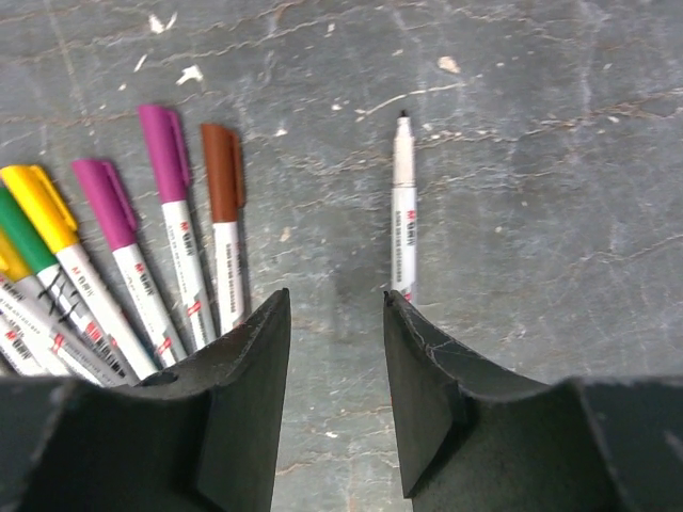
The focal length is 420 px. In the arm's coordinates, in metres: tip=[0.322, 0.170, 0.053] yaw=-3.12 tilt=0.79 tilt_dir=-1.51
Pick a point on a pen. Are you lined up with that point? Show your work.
Pen: at (160, 123)
Going straight down, the gripper lands at: (340, 285)
Error right in the picture: about -0.074 m
Error up in the picture: about 0.071 m
Picture right, in the arm's axes = (cos(yaw), sin(yaw)) = (cos(-3.12), sin(-3.12)) = (-1.000, -0.022)
Picture up, in the arm's axes = (-sin(yaw), cos(yaw)) = (0.022, -1.000)
Move = error right * picture right + error up * picture up = -0.074 * (-1.000, -0.022) + 0.071 * (0.022, -1.000) = (0.076, -0.069) m
Goal = tip + move = (0.322, 0.170) + (0.076, -0.069) = (0.398, 0.101) m
Length of the move = sqrt(0.076^2 + (-0.069)^2) = 0.103 m
Lined up (within 0.02 m)? 0.103 >= 0.02, so no
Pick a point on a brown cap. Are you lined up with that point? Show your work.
Brown cap: at (221, 152)
Going straight down, the gripper lands at: (340, 285)
Error right in the picture: about -0.050 m
Error up in the picture: about 0.058 m
Picture right, in the arm's axes = (cos(yaw), sin(yaw)) = (cos(-3.12), sin(-3.12)) = (-1.000, -0.022)
Picture up, in the arm's axes = (-sin(yaw), cos(yaw)) = (0.022, -1.000)
Move = error right * picture right + error up * picture up = -0.050 * (-1.000, -0.022) + 0.058 * (0.022, -1.000) = (0.051, -0.057) m
Goal = tip + move = (0.322, 0.170) + (0.051, -0.057) = (0.373, 0.113) m
Length of the move = sqrt(0.051^2 + (-0.057)^2) = 0.076 m
Lined up (within 0.02 m)? 0.076 >= 0.02, so no
